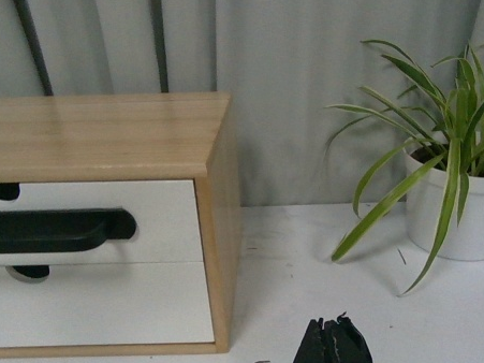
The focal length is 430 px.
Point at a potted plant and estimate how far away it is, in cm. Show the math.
Pixel: (466, 147)
Edge pixels: (470, 45), (471, 258)
Size in the image = sqrt((471 - 470)^2 + (258 - 45)^2) = 213 px
True size ≈ 28.3 cm
Depth = focal length * true size / size in the image = 430 * 28.3 / 213 = 57.1 cm
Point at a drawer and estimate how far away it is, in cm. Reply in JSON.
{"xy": [101, 303], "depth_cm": 39.9}
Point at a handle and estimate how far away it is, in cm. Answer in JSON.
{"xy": [39, 230], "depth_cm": 33.5}
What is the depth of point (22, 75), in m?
0.574
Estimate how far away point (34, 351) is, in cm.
43.2
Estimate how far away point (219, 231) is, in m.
0.383
